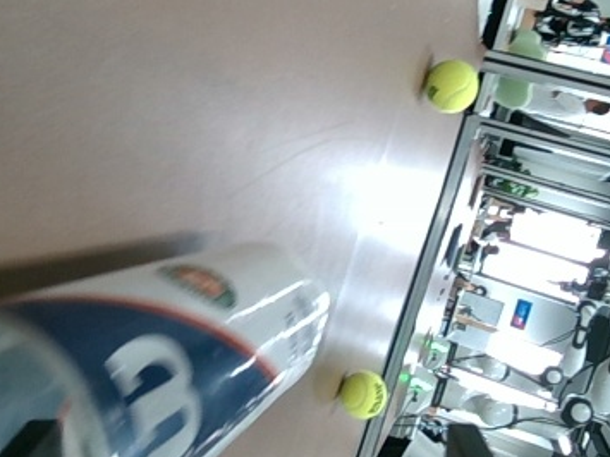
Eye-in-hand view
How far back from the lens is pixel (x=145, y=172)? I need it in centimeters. 26.9 centimeters or so.
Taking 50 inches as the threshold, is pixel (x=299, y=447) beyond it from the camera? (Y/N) N.
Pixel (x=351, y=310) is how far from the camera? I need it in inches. It's about 35.1 inches away.
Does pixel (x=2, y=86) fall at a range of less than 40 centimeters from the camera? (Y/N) Y.
